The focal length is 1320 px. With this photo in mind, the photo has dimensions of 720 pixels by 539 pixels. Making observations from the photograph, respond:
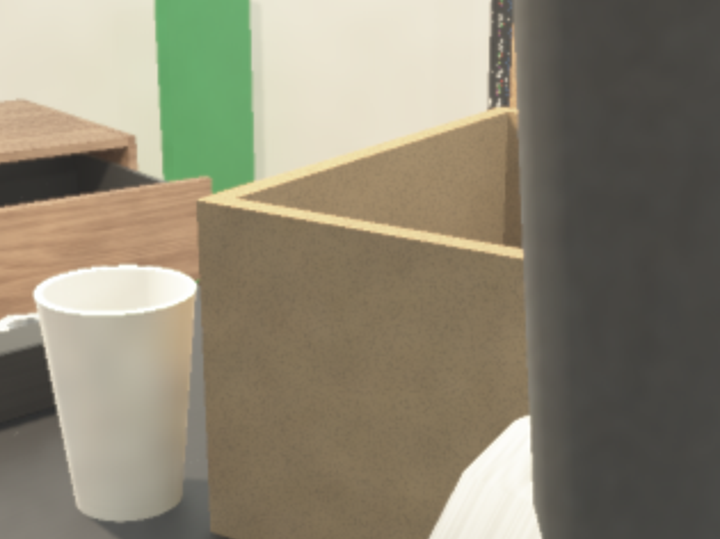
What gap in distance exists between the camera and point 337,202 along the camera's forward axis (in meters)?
0.69

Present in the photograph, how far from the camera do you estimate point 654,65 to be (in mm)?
281

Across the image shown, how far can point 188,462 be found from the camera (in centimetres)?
74.2

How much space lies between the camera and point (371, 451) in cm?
59.6

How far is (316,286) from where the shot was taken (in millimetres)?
589

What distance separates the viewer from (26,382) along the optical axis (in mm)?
799

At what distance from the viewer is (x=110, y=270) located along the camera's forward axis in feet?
2.30

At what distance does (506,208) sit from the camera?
0.86 metres

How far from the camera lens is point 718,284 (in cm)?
29.7
